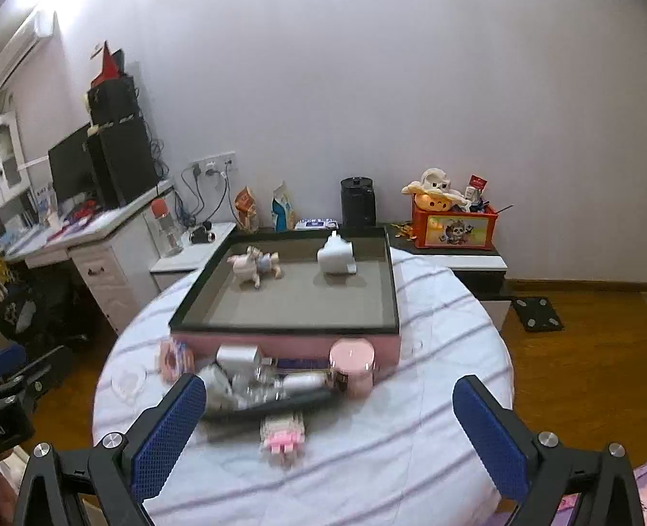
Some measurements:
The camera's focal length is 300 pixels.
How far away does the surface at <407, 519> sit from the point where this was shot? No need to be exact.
Close to 17 centimeters.
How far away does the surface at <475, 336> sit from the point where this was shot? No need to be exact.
Close to 33 centimeters.
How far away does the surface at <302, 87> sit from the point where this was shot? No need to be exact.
Close to 106 centimeters.
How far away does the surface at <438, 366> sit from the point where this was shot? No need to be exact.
Close to 30 centimeters.
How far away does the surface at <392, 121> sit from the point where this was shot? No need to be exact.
Close to 109 centimeters.
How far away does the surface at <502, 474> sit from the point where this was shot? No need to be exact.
Close to 6 centimeters.
